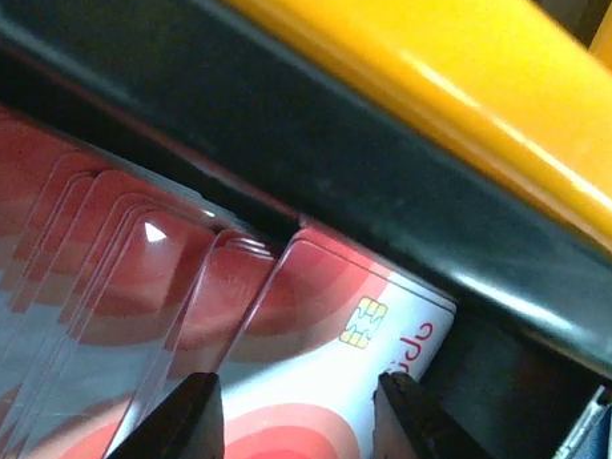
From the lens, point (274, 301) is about 4 inches away.
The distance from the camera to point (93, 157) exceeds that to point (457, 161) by 1 inch.
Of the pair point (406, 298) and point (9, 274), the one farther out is point (406, 298).
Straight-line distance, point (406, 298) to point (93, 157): 3 inches.
